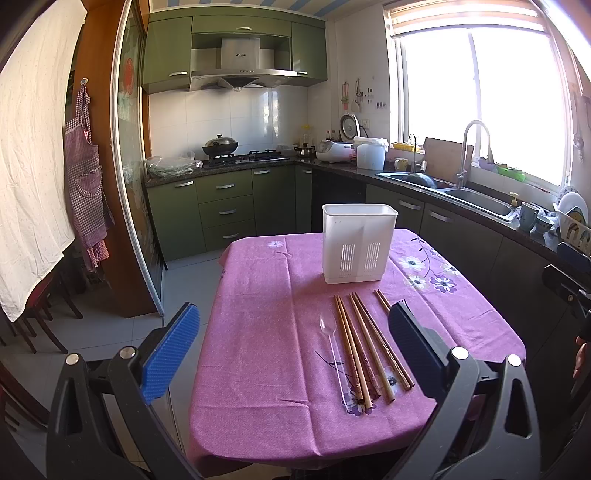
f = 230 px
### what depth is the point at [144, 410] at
I'd estimate 4.0 cm.

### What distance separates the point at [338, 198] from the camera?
Roughly 151.1 cm.

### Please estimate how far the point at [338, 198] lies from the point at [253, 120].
Straight line: 135.6 cm.

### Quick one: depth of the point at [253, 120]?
Around 211.8 cm.

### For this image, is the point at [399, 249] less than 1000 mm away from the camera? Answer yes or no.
Yes

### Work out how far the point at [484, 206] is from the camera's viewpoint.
Maybe 89.7 cm.

